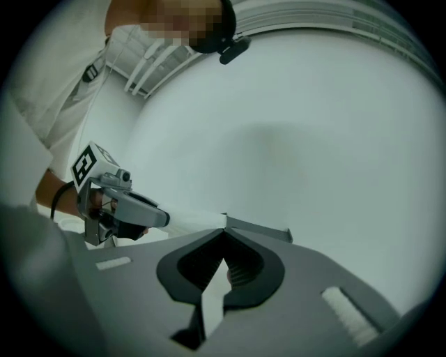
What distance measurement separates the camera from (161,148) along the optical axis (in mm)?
583

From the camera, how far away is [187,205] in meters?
0.375

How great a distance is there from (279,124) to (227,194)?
0.260 metres

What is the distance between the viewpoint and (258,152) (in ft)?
0.951

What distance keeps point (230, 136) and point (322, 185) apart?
304 millimetres

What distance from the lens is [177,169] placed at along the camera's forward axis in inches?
17.65

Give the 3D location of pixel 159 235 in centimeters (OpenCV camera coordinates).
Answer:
(-31.9, 29.3, 43.3)

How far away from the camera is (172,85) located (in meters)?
0.940

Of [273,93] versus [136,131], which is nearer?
[273,93]

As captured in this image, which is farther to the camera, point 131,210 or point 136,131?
point 136,131

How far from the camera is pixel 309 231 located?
18.6cm

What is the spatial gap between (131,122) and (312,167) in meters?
2.694

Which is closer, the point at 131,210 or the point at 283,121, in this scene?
the point at 131,210

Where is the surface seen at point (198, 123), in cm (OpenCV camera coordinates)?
(-12.0, -25.2, 45.7)

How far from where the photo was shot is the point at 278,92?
29.6 centimetres

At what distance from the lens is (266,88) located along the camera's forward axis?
32.2 cm

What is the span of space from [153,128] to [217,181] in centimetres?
86.2
